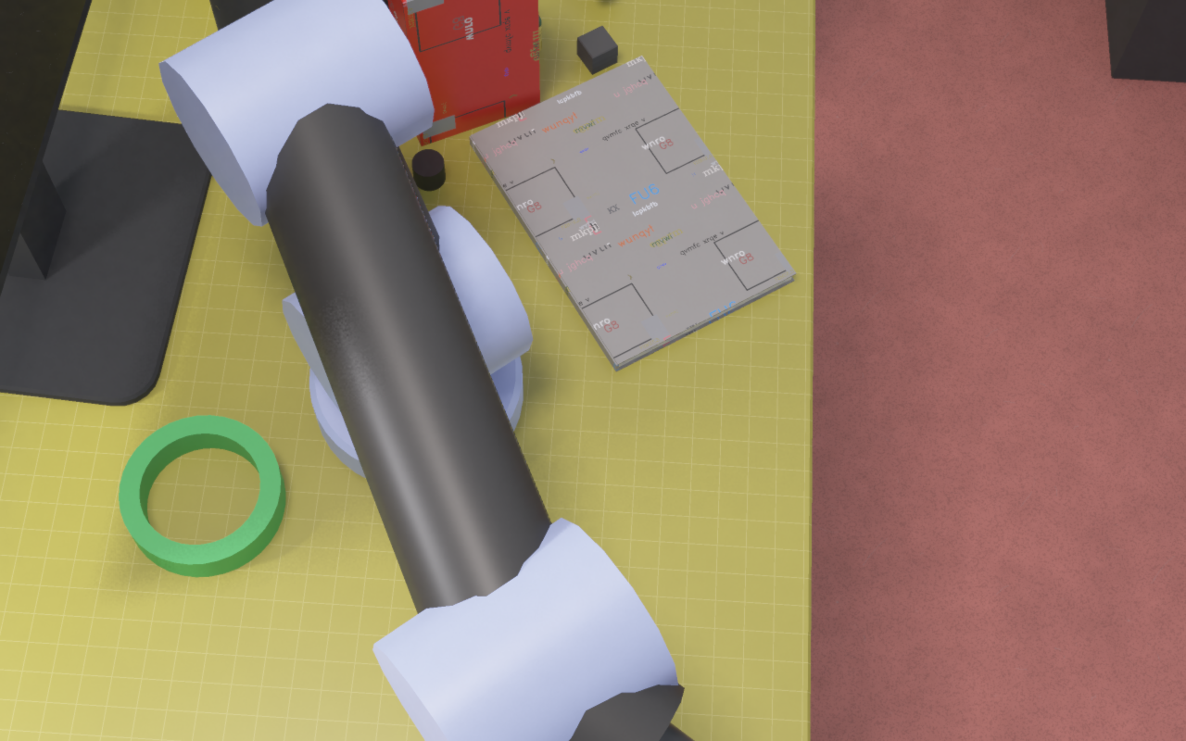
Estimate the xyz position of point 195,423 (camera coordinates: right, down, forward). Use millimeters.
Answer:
(-255, 34, 1146)

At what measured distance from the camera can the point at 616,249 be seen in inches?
48.16

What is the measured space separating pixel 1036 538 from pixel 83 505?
3.949 feet

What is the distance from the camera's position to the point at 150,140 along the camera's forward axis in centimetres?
125.7

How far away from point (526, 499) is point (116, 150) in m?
0.514

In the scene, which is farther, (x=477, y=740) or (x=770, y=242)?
(x=770, y=242)

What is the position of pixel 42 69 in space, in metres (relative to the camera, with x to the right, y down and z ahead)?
(-0.348, -0.191, 1.126)

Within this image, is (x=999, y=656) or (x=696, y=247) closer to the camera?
(x=696, y=247)

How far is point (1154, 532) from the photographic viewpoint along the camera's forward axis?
2019 mm

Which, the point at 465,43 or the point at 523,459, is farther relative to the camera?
the point at 465,43

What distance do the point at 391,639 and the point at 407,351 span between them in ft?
0.481

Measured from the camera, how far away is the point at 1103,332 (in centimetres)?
213.0

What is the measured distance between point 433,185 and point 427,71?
89 millimetres

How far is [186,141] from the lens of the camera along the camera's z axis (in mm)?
1257

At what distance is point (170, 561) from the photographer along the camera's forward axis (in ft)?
3.627

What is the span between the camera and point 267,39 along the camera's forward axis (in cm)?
95.7

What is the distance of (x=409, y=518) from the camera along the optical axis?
89.2cm

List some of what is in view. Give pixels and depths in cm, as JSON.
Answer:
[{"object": "cap", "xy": [428, 169], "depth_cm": 123.9}, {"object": "book", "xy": [631, 212], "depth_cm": 123.6}]
